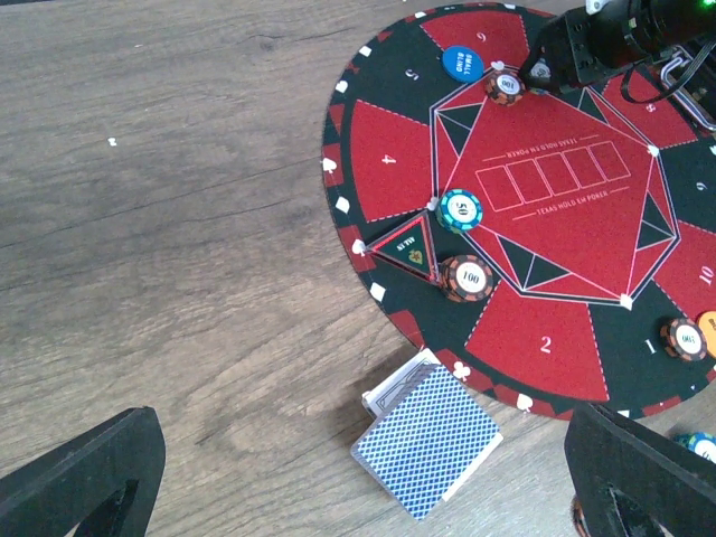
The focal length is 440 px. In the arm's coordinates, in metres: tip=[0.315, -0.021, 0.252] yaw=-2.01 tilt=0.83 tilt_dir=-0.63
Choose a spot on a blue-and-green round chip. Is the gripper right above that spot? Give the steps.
Blue-and-green round chip: at (459, 212)
Spot straight below the gripper: (299, 441)
Offset right in the image ≈ 0.135 m
Offset up in the image ≈ 0.193 m
Image right, in the arm's axes = (cos(yaw), sin(yaw)) = (cos(-2.01), sin(-2.01)) = (-0.425, -0.905)
Image up, in the arm's axes = (-sin(yaw), cos(yaw)) = (0.905, -0.425)
Move = offset right × image right + offset up × image up = 0.135 × (-0.425, -0.905) + 0.193 × (0.905, -0.425) = (0.117, -0.204) m
Goal = tip + move = (0.315, -0.021) + (0.117, -0.204) = (0.432, -0.225) m
Length of the move = √(0.117² + (-0.204)²) = 0.235 m
Lined up (within 0.02 m)? 0.235 ≥ 0.02, so no
